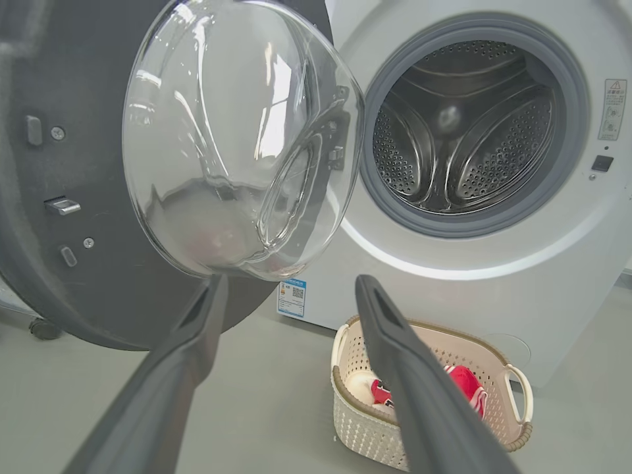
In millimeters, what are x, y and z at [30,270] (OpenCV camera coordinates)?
(-180, 20, 184)

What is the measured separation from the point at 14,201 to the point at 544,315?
72.7 cm

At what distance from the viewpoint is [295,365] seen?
66.0 cm

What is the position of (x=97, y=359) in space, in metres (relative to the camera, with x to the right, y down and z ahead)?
(-0.455, 0.254, 0.611)

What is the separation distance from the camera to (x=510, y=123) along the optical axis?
0.784 meters

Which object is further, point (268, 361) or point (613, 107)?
point (268, 361)

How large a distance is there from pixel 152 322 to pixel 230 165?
0.158 m

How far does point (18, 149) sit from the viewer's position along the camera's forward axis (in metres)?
0.167

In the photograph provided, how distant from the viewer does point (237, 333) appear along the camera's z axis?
0.720 meters

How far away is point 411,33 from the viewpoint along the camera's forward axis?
48.6 centimetres

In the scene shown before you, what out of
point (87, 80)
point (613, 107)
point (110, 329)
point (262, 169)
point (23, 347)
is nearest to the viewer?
point (87, 80)

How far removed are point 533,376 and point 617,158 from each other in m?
0.424

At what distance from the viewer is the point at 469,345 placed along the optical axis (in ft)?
1.920

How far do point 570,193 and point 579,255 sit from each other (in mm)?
101

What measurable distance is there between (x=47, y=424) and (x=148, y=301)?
1.504 ft

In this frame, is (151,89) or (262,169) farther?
(262,169)

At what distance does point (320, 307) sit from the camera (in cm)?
71.3

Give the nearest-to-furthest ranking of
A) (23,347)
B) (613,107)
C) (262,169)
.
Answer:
(262,169) → (613,107) → (23,347)

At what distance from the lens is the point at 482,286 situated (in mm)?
583

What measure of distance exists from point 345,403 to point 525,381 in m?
0.285

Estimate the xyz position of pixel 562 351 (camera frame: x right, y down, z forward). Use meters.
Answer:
(0.458, 0.214, 0.594)

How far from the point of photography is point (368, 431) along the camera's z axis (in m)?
0.439

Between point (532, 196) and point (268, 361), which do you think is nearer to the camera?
point (532, 196)
